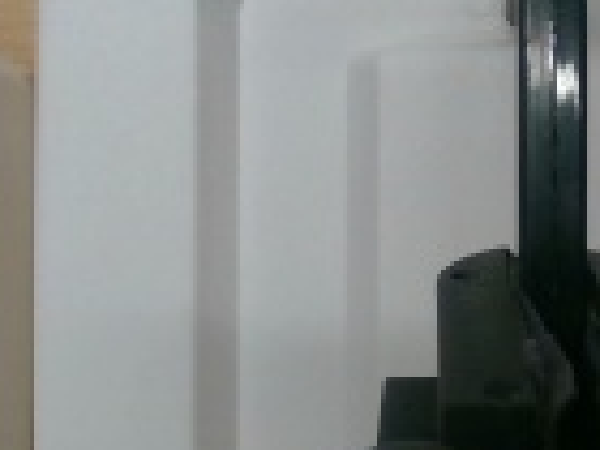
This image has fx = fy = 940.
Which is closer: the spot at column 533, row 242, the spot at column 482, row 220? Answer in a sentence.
The spot at column 533, row 242 is closest.
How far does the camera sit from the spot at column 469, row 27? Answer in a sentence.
I'd estimate 19.6 centimetres.
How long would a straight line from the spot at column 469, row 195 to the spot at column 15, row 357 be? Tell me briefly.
approx 13.4 centimetres
